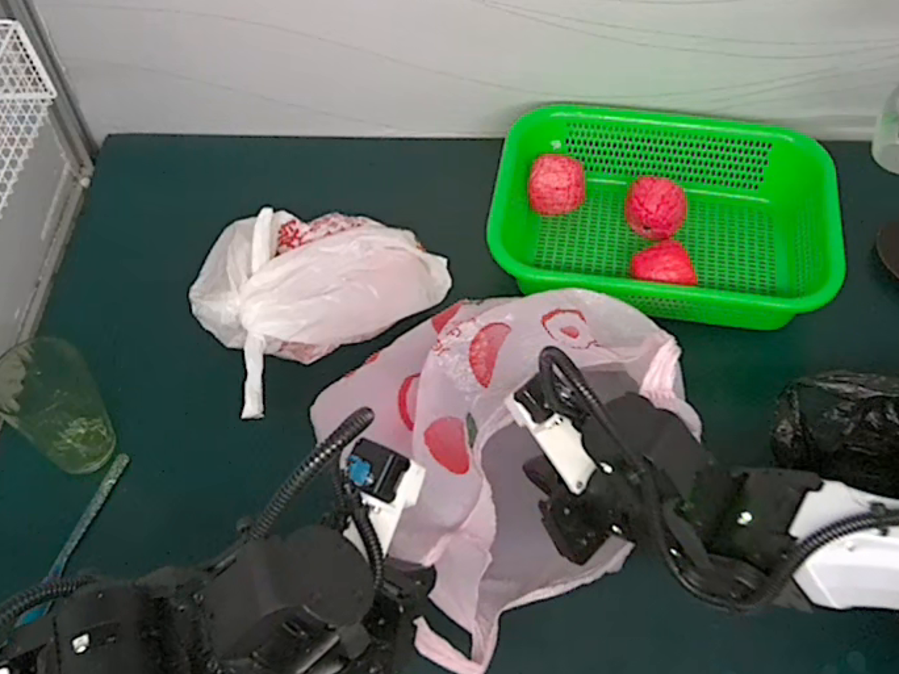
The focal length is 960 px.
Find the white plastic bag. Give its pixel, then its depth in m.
(305, 292), 0.948 m
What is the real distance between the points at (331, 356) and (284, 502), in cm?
55.2
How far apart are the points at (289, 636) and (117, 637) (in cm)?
8.6
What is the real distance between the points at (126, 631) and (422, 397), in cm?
37.4
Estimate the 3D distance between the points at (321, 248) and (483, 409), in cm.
24.4
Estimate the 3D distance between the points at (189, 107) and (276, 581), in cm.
85.1
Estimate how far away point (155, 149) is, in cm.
125.3
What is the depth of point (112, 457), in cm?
95.6
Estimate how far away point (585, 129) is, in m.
1.16
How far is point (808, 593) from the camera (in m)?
0.59
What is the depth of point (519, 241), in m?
1.14
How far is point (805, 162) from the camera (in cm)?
111.3
